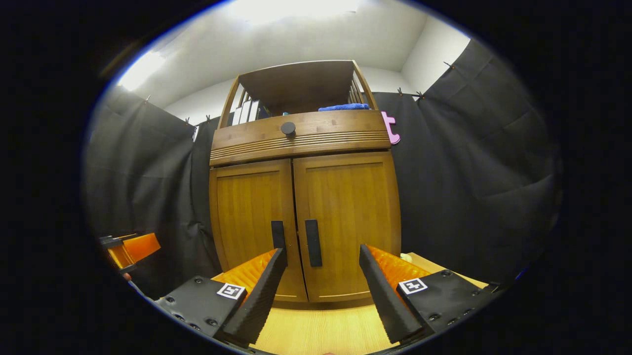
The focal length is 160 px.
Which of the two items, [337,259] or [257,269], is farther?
[337,259]

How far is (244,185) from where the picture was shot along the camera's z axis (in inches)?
17.35

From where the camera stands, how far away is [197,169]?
111.8 cm

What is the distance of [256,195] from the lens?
0.436 metres

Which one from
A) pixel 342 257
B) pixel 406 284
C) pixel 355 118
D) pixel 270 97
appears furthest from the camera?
pixel 270 97

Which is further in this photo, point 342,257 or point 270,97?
point 270,97

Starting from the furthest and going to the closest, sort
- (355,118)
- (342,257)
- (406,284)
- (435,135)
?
(435,135), (355,118), (342,257), (406,284)

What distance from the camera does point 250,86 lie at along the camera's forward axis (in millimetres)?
658

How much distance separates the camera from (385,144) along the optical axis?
1.366 feet

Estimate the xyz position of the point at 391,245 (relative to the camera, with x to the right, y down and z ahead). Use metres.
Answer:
(0.211, 0.208, 0.379)

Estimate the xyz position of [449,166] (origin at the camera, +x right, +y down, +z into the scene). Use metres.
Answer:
(0.919, -0.117, 0.812)

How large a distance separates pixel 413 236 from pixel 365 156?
81.8 centimetres

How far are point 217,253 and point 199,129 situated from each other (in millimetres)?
1519

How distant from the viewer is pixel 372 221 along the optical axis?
0.397 m

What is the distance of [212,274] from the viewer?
3.082 feet

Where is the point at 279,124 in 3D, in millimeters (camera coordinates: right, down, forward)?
(-117, -199, 456)

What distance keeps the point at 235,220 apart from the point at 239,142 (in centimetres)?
27.8

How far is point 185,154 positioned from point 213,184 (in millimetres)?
1158

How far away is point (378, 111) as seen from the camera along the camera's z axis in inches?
17.57

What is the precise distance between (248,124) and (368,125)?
1.266 ft

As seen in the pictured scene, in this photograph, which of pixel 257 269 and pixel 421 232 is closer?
pixel 257 269

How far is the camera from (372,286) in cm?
8.8

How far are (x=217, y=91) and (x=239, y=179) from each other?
225.5 cm
